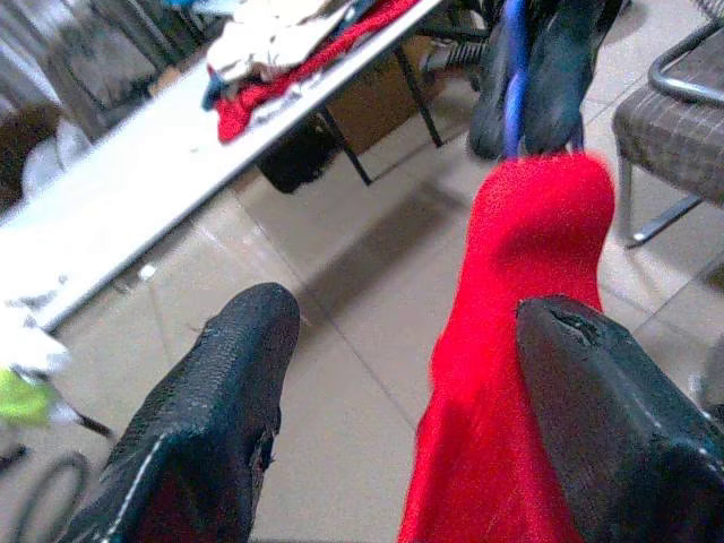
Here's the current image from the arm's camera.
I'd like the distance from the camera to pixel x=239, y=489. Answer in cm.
Approximately 6.5 centimetres.
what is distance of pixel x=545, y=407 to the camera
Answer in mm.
The camera is 85 millimetres from pixel x=545, y=407.
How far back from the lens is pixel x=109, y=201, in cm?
Looks like 87.4 centimetres.
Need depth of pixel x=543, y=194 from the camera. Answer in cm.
Roughly 12.1 centimetres.
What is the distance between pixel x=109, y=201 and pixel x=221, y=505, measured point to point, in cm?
Roughly 95.2 centimetres in a straight line.
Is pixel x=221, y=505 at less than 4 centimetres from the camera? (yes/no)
No.
